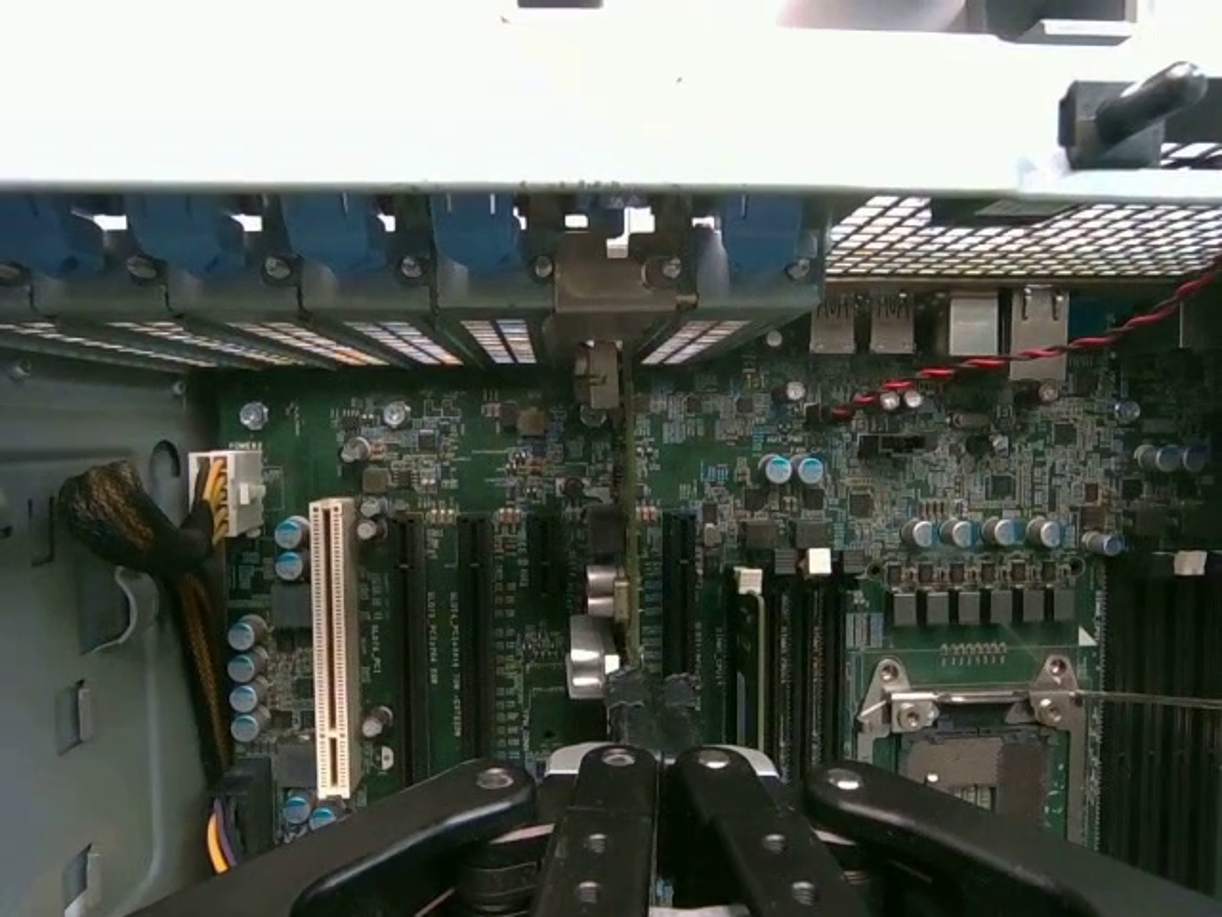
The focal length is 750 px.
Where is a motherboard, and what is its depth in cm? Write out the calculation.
Position in the image: (871, 583)
Opposite edges: (228, 578), (1107, 584)
Size in pixels = √((1107 - 228)² + (584 - 578)²) = 879 px
Real size ≈ 27.6 cm
Depth = focal length · real size / size in pixels = 750 · 27.6 / 879 = 23.5 cm
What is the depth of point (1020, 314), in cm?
20.5
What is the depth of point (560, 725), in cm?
23.2
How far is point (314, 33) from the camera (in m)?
0.075
